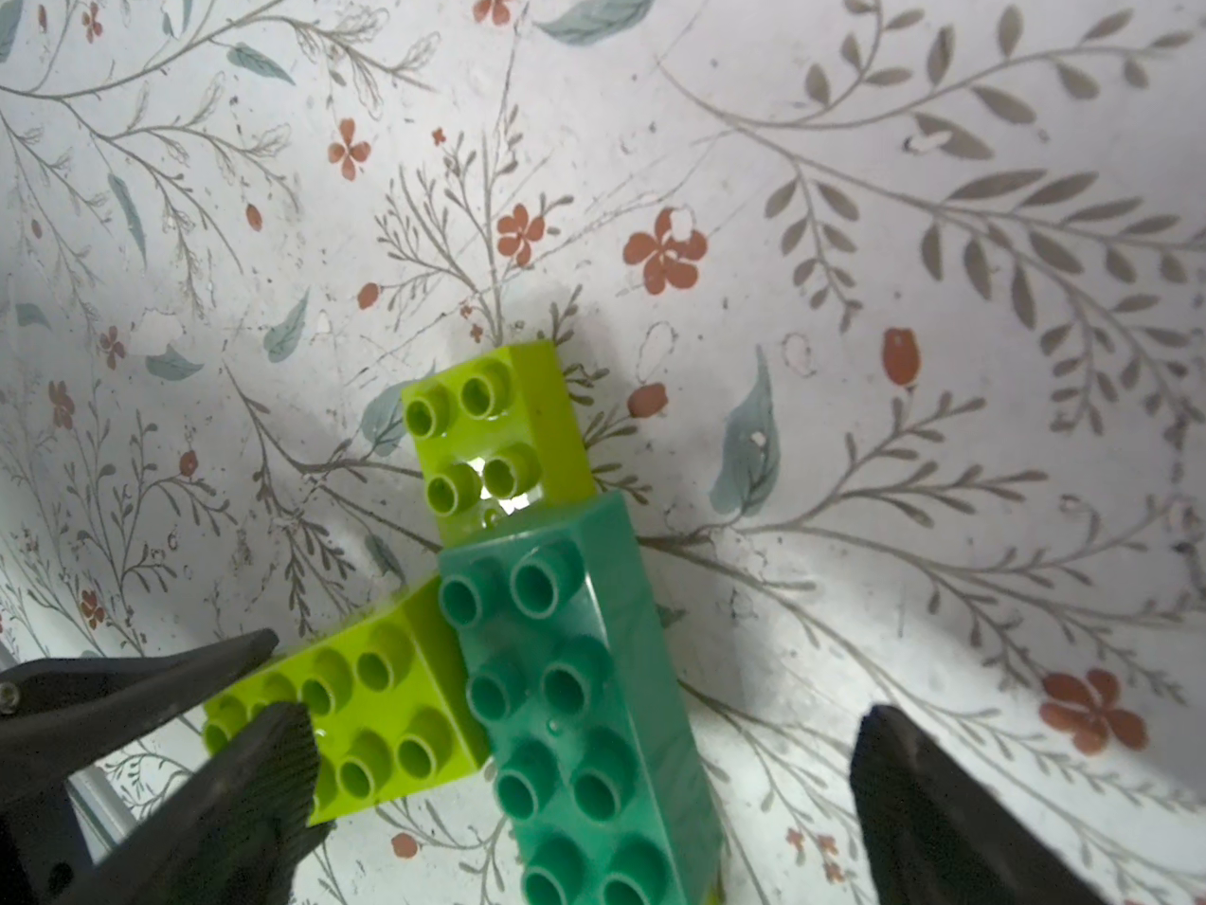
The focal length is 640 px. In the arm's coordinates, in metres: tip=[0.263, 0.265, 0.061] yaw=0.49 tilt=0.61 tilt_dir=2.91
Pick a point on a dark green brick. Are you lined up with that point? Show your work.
Dark green brick: pixel (577, 714)
Going straight down, the gripper lands at: (626, 699)
Offset right in the image: about -0.007 m
Offset up in the image: about -0.002 m
Image right, in the arm's axes = (cos(yaw), sin(yaw)) = (cos(0.49), sin(0.49)) = (0.882, 0.471)
Image up, in the arm's axes = (-sin(yaw), cos(yaw)) = (-0.471, 0.882)
Move = offset right * image right + offset up * image up = -0.007 * (0.882, 0.471) + (-0.002) * (-0.471, 0.882) = (-0.005, -0.005) m
Target = tip + move = (0.263, 0.265) + (-0.005, -0.005) = (0.258, 0.260) m
Length of the move = sqrt((-0.005)^2 + (-0.005)^2) = 0.007 m
Lined up (within 0.02 m)? 0.007 < 0.02, so yes
